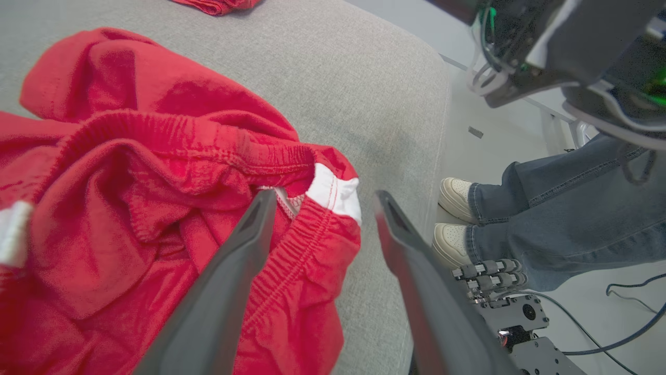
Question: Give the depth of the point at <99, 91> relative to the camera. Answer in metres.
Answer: That's 0.142 metres.

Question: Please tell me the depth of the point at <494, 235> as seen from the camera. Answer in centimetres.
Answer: I'd estimate 69.8 centimetres.

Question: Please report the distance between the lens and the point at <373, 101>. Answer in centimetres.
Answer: It's 29.1 centimetres away.

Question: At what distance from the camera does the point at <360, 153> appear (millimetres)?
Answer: Looks like 238 millimetres.

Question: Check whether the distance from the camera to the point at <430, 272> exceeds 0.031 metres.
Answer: yep

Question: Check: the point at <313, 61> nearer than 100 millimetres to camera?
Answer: nope

